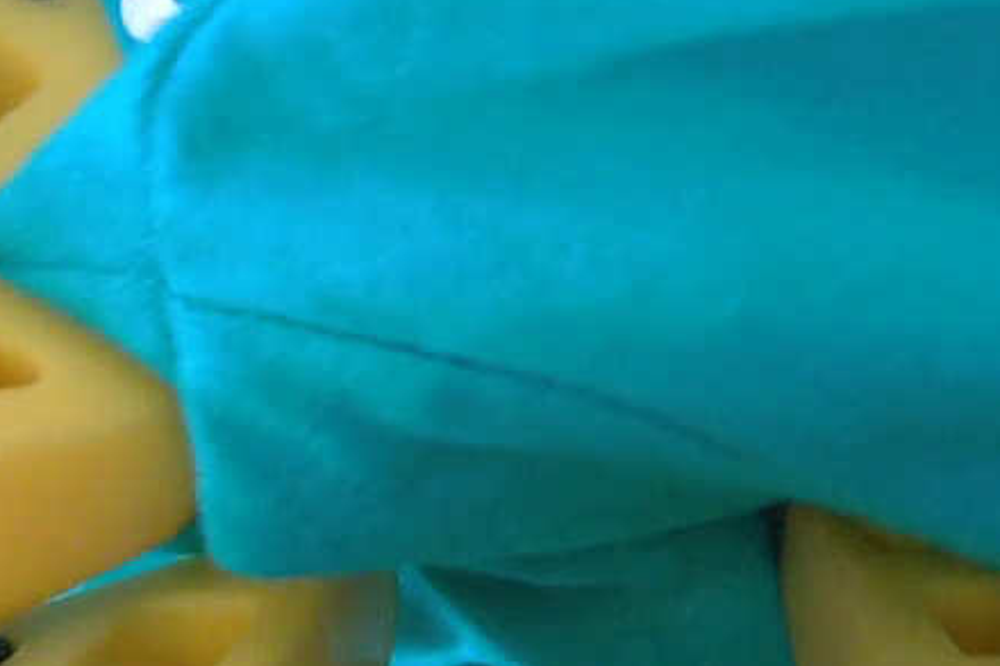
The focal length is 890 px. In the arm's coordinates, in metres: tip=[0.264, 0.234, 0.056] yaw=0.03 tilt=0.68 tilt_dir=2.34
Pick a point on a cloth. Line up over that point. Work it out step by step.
Cloth: at (737, 92)
Where the gripper would land: (590, 543)
Gap right in the image ≈ 0.025 m
Gap up in the image ≈ 0.042 m
Image right, in the arm's axes = (cos(yaw), sin(yaw)) = (cos(0.03), sin(0.03)) = (1.000, 0.030)
Image up, in the arm's axes = (-sin(yaw), cos(yaw)) = (-0.030, 1.000)
Move = gap right × image right + gap up × image up = 0.025 × (1.000, 0.030) + 0.042 × (-0.030, 1.000) = (0.024, 0.043) m
Target = tip + move = (0.264, 0.234) + (0.024, 0.043) = (0.288, 0.277) m
Distance to move = √(0.024² + 0.043²) = 0.049 m
Lined up to begin with (within 0.02 m)? 0.049 ≥ 0.02, so no
